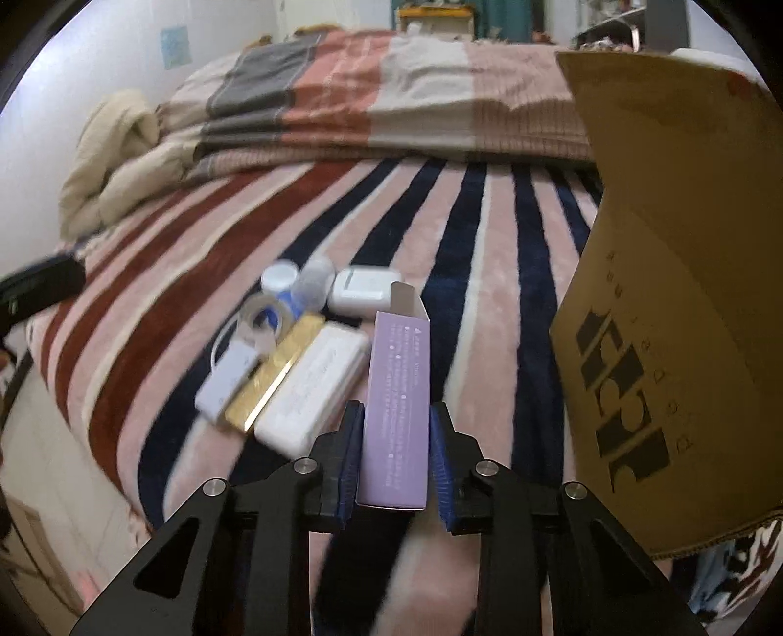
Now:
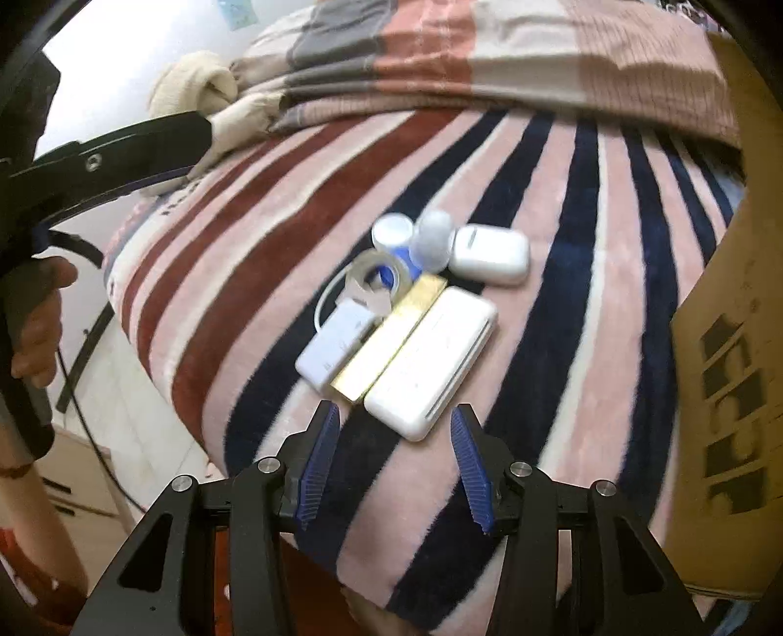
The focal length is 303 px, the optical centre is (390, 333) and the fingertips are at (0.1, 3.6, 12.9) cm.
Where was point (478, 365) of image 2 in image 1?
[355, 389]
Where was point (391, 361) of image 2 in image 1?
[275, 392]
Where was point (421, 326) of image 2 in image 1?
[301, 359]
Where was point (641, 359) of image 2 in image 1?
[518, 369]
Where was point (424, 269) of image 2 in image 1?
[304, 310]
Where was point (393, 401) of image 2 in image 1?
[279, 428]
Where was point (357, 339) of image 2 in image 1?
[245, 375]
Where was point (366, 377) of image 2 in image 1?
[255, 408]
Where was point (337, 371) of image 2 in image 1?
[229, 405]
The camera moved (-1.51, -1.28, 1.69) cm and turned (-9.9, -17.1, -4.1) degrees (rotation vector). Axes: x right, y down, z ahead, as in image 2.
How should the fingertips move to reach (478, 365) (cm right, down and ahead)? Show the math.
Match in image 1: (355, 389)
Lens distortion: too large to triangulate
Depth ≈ 15.0 cm
Right of the camera = (x - centre x) * depth / focal length = (478 - 390) * 15.0 / 303 = 4.4 cm
Down from the camera = (y - centre y) * depth / focal length = (365 - 333) * 15.0 / 303 = 1.6 cm
From the fingertips = (right, down, depth) - fingertips = (4.4, 1.6, 15.0) - (0.1, 3.6, 12.9) = (4.3, -2.0, 2.1) cm
Between the fingers? no
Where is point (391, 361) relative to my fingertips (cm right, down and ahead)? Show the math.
Match in image 1: (275, 392)
Lens distortion: too large to triangulate
Depth ≈ 14.9 cm
Right of the camera = (x - centre x) * depth / focal length = (391 - 390) * 14.9 / 303 = 0.0 cm
Down from the camera = (y - centre y) * depth / focal length = (361 - 333) * 14.9 / 303 = 1.4 cm
From the fingertips = (right, down, depth) - fingertips = (0.0, 1.4, 14.9) - (0.1, 3.6, 12.9) = (-0.1, -2.2, 2.0) cm
Between the fingers? no
